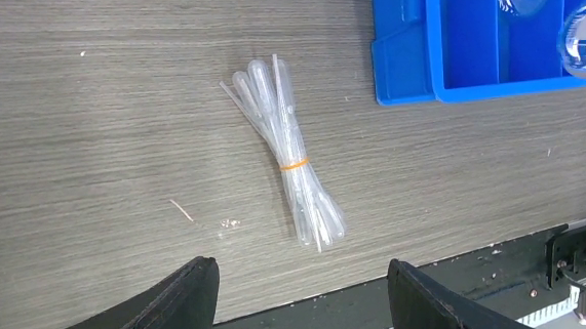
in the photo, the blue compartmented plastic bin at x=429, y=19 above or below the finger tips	above
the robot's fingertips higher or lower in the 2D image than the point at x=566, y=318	higher
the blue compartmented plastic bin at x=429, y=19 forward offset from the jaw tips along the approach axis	0.20 meters
